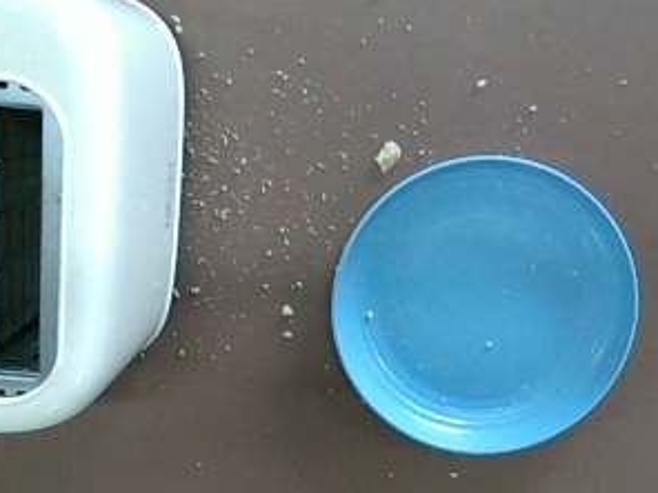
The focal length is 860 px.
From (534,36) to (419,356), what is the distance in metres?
0.220

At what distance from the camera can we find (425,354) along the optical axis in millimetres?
572

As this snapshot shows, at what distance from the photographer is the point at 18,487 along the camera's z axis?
60.3 cm

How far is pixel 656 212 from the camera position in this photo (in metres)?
0.556

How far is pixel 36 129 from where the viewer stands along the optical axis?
442 mm

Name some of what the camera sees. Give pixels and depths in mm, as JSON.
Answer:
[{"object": "blue plate", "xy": [483, 303], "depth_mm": 565}]

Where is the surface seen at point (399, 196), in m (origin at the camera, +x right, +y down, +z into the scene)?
(0.044, -0.031, 0.539)

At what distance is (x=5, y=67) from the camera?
1.281ft

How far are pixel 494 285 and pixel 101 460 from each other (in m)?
0.293

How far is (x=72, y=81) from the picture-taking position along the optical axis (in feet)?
1.284

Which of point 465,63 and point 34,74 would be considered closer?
point 34,74

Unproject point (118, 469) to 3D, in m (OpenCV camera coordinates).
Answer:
(-0.143, 0.153, 0.599)

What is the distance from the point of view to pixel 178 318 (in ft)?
1.896

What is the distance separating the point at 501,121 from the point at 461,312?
0.418 ft

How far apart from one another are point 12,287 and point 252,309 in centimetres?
16.4

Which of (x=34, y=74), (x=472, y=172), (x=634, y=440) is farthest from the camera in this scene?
(x=634, y=440)

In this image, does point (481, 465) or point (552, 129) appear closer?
point (552, 129)

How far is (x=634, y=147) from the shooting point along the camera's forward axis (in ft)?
1.801
